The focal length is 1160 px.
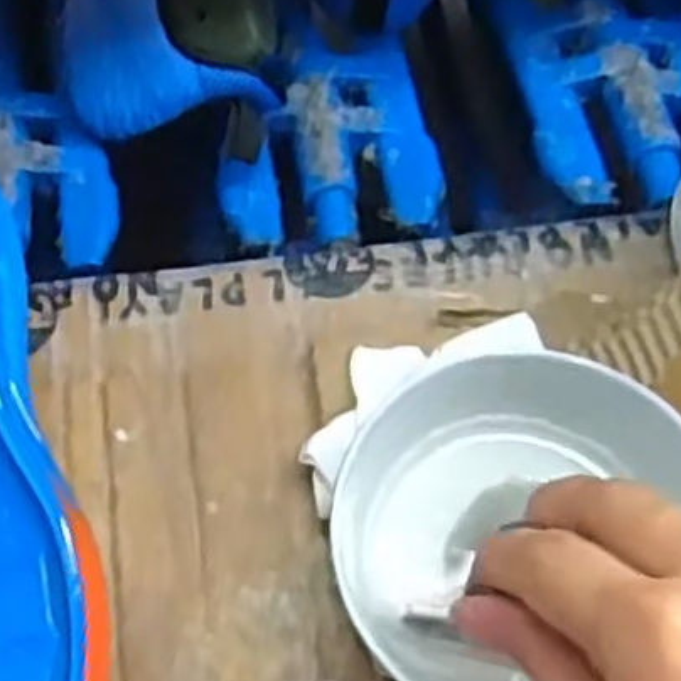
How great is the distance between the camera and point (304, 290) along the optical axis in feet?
1.421

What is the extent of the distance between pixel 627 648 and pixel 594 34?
1.199ft

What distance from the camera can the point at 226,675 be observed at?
375 mm

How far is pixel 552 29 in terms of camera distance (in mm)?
547

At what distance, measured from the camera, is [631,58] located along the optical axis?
52.8 centimetres

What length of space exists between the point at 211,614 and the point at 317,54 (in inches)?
10.43

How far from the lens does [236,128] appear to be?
0.475 meters

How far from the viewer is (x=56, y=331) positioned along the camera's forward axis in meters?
0.420

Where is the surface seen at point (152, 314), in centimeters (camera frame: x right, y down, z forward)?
(-7.0, -1.0, 42.7)

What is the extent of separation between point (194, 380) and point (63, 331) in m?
0.053

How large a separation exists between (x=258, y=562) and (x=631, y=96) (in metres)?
0.270

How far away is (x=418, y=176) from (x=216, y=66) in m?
0.101

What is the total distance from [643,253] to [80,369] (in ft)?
0.698

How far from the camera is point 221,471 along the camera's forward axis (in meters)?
0.403

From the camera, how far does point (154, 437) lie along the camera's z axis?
0.408m

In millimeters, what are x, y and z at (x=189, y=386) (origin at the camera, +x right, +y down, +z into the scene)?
(-55, 17, 417)

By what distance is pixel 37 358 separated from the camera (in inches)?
16.32

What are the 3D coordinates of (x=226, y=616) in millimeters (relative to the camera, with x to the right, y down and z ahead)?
(-38, 90, 382)
